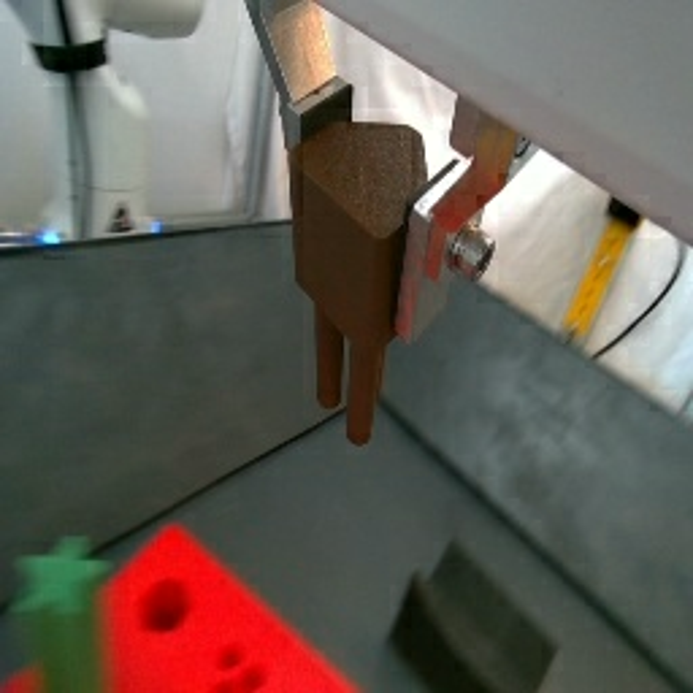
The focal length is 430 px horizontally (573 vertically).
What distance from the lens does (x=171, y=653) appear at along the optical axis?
0.294 m

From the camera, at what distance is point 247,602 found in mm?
333

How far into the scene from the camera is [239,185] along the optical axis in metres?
1.084

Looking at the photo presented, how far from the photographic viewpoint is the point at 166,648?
295mm

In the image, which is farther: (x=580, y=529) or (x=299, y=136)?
(x=580, y=529)

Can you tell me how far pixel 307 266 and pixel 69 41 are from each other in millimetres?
505

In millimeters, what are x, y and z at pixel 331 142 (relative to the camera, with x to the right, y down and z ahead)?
(-2, -47, 129)

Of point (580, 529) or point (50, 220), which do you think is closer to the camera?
point (580, 529)

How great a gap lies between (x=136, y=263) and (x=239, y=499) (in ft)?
0.708

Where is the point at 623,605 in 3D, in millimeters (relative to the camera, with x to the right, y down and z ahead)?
(323, 217, 474)

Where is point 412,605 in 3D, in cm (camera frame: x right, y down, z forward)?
(6.5, 16.7, 36.7)

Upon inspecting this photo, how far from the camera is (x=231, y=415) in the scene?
0.485 m

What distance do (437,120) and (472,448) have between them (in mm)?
445

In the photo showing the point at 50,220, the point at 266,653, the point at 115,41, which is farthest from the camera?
the point at 115,41

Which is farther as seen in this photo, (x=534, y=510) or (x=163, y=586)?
(x=534, y=510)

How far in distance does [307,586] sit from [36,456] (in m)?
0.255

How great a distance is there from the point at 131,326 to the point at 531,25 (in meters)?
0.428

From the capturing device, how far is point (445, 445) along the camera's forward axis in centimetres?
59.2

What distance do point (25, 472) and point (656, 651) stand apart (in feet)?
2.081

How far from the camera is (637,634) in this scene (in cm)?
46.3

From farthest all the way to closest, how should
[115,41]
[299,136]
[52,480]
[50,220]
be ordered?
[115,41], [50,220], [52,480], [299,136]

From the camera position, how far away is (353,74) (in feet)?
2.831

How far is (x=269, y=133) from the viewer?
1.025 meters
